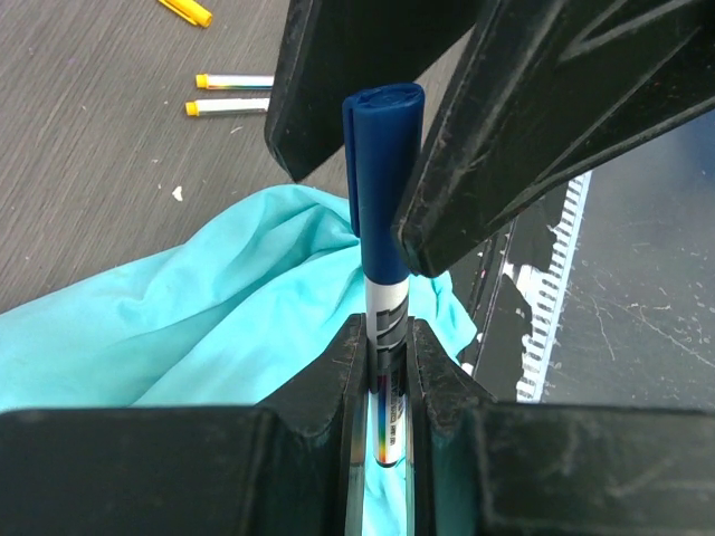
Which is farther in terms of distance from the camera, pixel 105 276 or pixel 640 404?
pixel 640 404

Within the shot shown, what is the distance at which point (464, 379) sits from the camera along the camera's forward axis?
0.302ft

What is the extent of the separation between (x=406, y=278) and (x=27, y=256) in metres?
0.296

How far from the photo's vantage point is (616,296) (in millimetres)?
436

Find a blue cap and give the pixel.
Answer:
[387, 201]

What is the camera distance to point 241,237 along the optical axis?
1.058ft

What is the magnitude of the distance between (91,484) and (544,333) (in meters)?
0.415

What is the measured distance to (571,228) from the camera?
0.435m

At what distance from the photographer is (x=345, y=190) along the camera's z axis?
37.9 centimetres

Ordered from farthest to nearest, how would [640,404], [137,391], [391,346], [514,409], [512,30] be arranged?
[640,404] > [137,391] > [391,346] > [512,30] > [514,409]

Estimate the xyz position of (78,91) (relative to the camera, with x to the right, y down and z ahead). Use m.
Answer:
(-0.187, -0.119, 0.336)

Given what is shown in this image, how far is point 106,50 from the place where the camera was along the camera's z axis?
0.346 meters

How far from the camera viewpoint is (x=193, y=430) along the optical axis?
3.4cm

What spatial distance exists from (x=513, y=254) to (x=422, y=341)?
319 mm

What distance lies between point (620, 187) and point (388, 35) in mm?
451

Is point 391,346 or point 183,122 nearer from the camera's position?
point 391,346

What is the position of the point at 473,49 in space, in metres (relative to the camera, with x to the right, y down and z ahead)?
(0.015, -0.029, 0.063)

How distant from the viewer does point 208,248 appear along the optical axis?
31.4 cm
